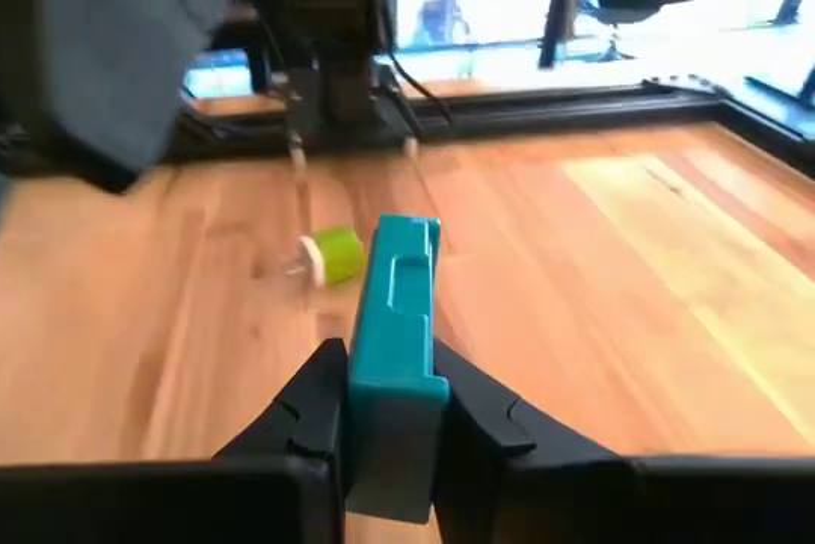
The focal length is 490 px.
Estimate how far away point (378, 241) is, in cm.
10.6
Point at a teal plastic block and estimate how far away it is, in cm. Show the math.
Position in the image: (397, 393)
Opposite edges: (351, 368), (432, 369)
Size in pixels = √((432 - 351)² + (369 - 368)²) = 81 px
Physical size ≈ 1.3 cm
Depth = focal length × physical size / size in pixels = 490 × 1.3 / 81 = 7.9 cm
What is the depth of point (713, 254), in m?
0.33
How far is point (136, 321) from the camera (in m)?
0.31
